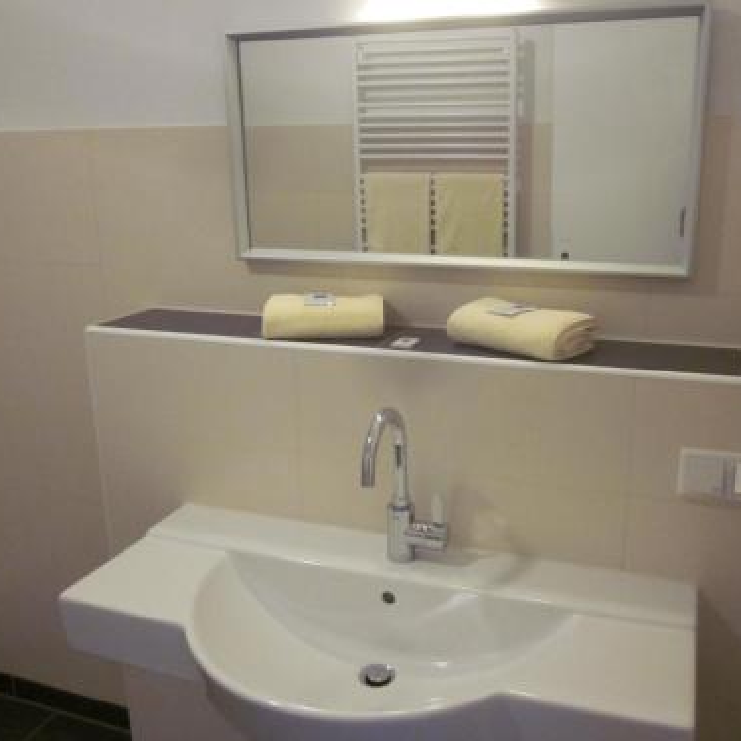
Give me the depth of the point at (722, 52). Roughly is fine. 1.9 metres
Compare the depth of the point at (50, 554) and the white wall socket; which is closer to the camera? The white wall socket
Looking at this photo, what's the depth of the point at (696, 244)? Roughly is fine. 1.9 metres
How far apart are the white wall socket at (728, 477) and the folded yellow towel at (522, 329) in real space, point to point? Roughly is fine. 0.4 metres
